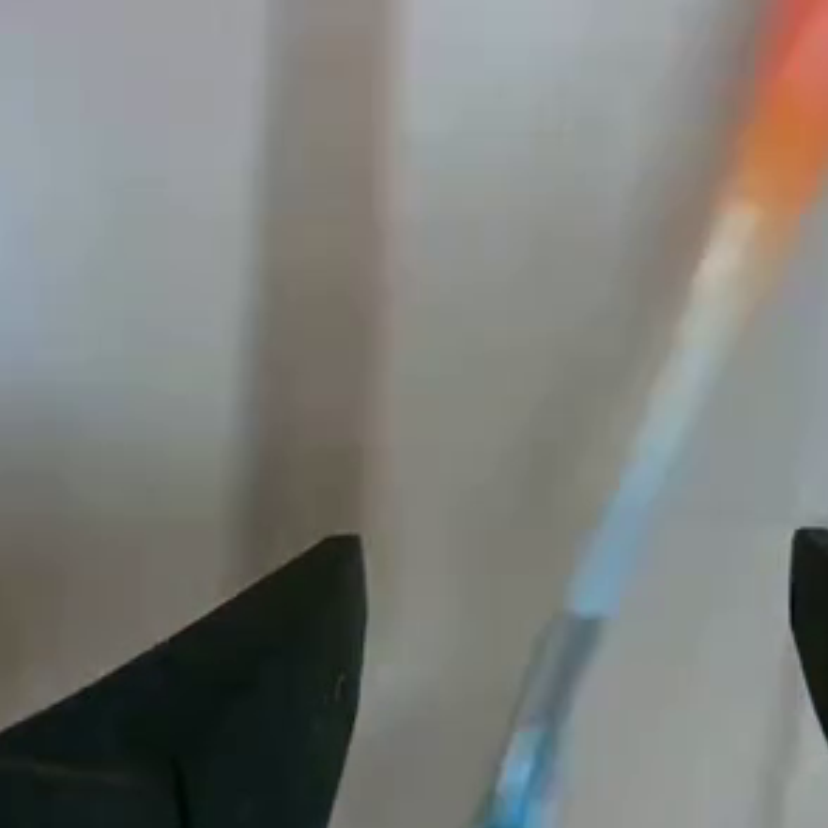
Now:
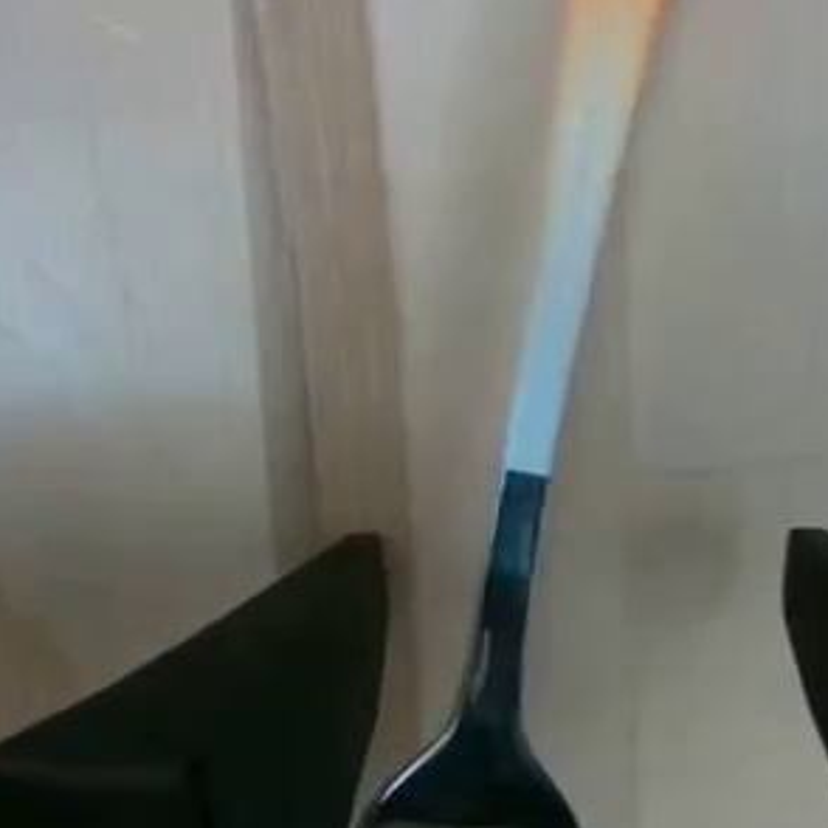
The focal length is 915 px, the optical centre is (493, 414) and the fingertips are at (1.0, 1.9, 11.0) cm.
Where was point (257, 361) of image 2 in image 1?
[241, 386]
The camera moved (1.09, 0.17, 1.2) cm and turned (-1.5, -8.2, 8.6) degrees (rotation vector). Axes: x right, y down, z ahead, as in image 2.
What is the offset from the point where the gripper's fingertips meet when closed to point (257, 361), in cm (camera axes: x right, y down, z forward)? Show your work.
In image 1: (241, 386)
Lens distortion: small
With the camera's turn undone = (241, 386) rotated by (1.5, 8.2, -8.6) degrees = (374, 391)
Parallax in x = 374 - 257 = 117 px
Pixels from centre = 374 - 493 = -119 px
Depth = (focal length · move right - pixels from centre · move ahead) / parallax = (915 · 1.09 - (-119) · 1.2) / 117 = (997.35 - (-142.8)) / 117 = 1140.15 / 117 = 9.7 cm
Right of the camera = (x - centre x) · depth / focal length = (257 - 493) · 9.7 / 915 = -2.5 cm
Down from the camera = (y - centre y) · depth / focal length = (361 - 414) · 9.7 / 915 = -0.6 cm
Offset = (right, down, depth) - fingertips = (-2.5, -0.6, 9.7) - (1.0, 1.9, 11.0) = (-3.5, -2.5, -1.3) cm
Between the fingers? no
